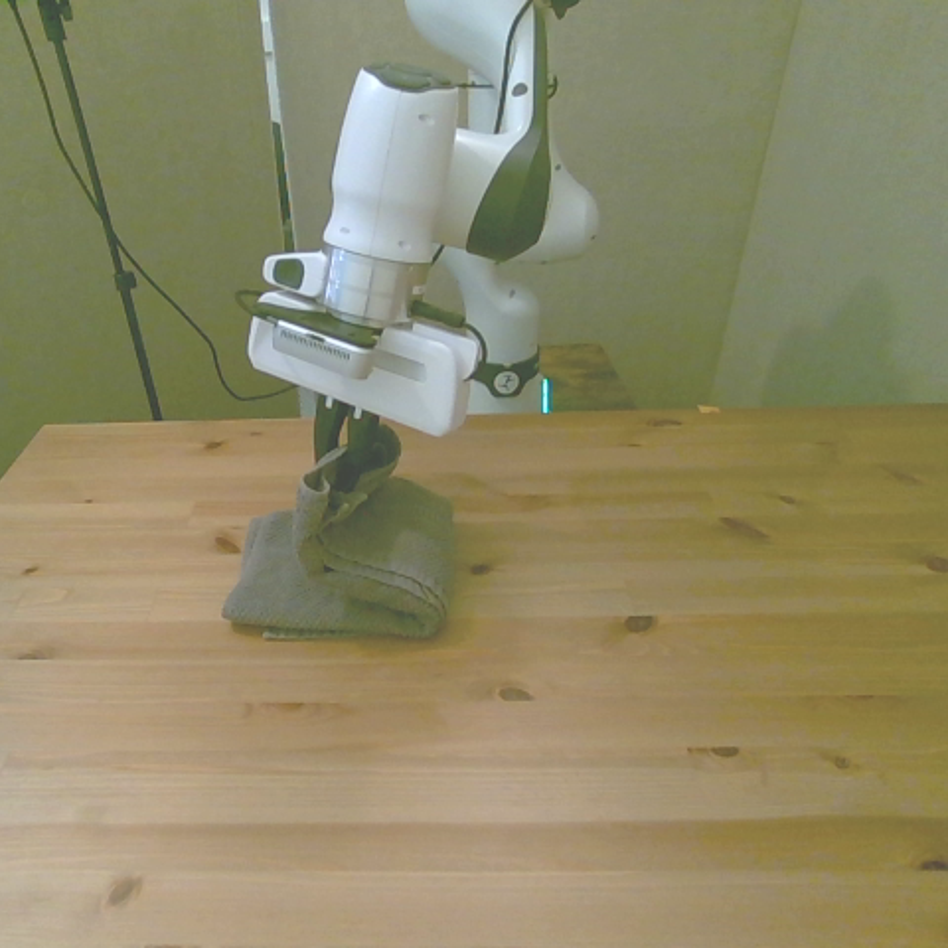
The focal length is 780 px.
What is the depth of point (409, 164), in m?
0.545
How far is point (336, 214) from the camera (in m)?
0.582
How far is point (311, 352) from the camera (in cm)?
64.7
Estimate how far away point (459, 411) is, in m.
0.619
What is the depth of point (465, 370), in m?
0.601
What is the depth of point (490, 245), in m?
0.647
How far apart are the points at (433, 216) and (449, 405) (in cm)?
14.2
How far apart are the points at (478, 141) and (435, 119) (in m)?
0.100
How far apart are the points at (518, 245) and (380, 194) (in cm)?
15.0
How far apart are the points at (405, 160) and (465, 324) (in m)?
0.125
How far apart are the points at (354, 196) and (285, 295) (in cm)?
10.7
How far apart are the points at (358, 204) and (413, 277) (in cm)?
6.7
